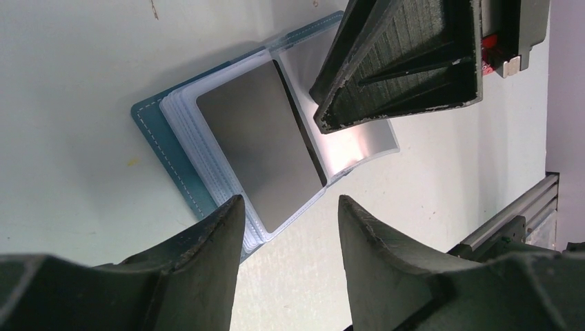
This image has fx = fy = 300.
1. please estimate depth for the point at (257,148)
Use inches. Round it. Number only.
6
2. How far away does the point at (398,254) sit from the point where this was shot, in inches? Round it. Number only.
3
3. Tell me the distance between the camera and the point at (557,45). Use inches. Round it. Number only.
21
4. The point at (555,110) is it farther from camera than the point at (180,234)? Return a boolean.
True
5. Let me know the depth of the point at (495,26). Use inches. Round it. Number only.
5
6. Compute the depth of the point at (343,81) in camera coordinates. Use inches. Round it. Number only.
6
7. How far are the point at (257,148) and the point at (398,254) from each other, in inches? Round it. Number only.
4
